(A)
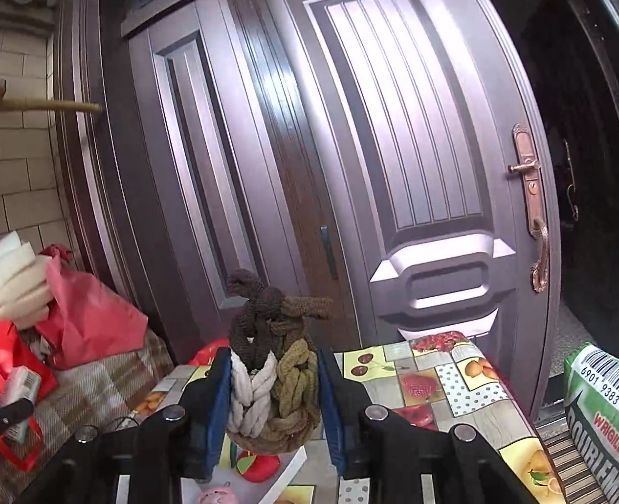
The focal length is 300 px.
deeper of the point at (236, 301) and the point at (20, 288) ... The point at (236, 301).
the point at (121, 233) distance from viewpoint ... 85 cm.
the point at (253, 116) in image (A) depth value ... 87 cm.
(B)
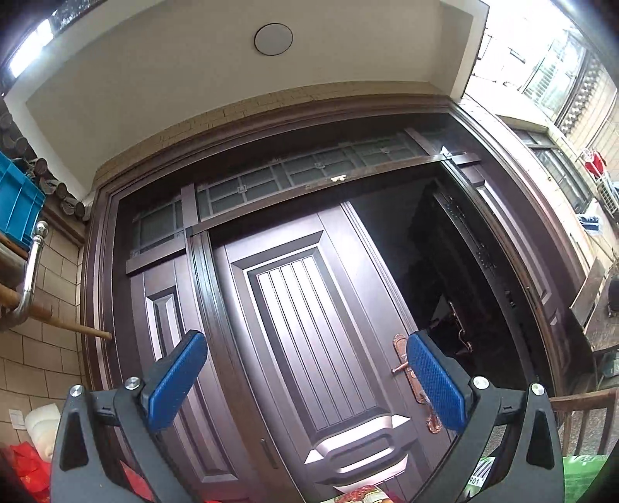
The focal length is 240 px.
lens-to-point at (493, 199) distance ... 136 cm.
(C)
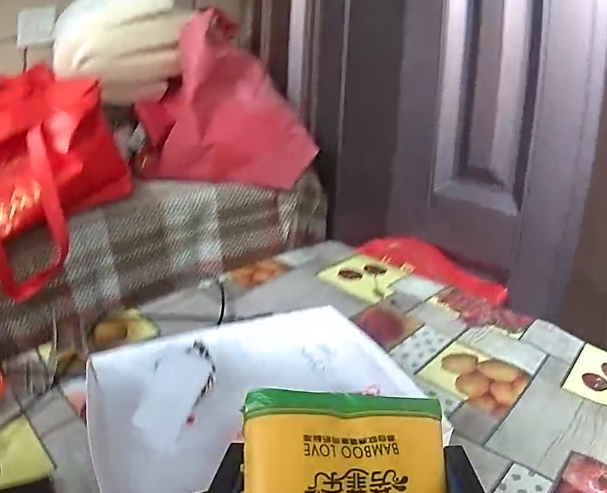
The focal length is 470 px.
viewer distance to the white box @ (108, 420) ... 44 cm.
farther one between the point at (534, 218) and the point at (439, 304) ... The point at (534, 218).
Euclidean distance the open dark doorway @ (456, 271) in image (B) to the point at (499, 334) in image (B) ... 61 cm.
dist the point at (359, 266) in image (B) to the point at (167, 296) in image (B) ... 101 cm.
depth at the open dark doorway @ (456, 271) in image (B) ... 161 cm.
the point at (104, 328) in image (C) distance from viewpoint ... 60 cm.
